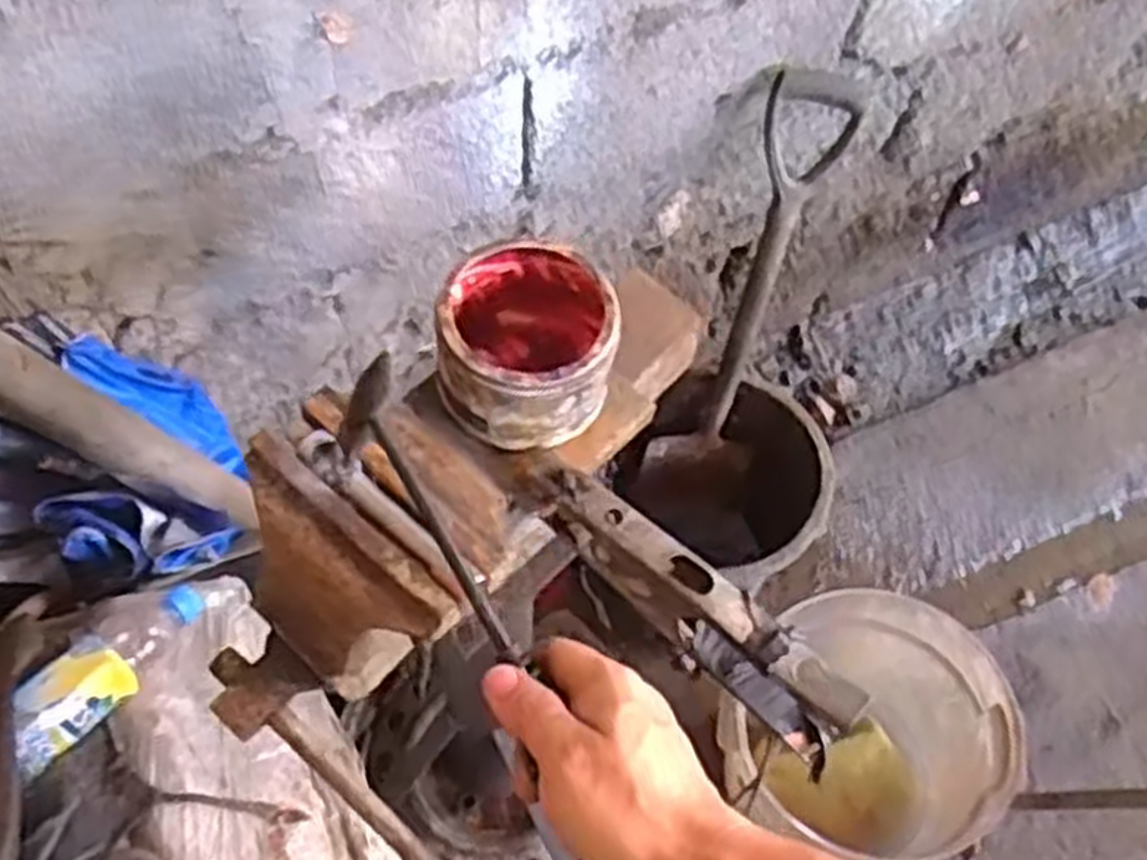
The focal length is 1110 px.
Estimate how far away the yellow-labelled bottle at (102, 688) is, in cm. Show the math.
Edge pixels: (15, 747), (205, 593)
Real size ≈ 21.1 cm
Size in the image = √((205 - 15)² + (747 - 593)²) = 245 px
Distance = focal length × real size / size in the image = 1110 × 21.1 / 245 = 95.6 cm
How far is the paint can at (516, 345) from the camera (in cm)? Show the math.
Edge pixels: (526, 240), (526, 450)
Real size ≈ 12.8 cm
Size in the image = 450 - 240 = 210 px
Distance = focal length × real size / size in the image = 1110 × 12.8 / 210 = 67.7 cm
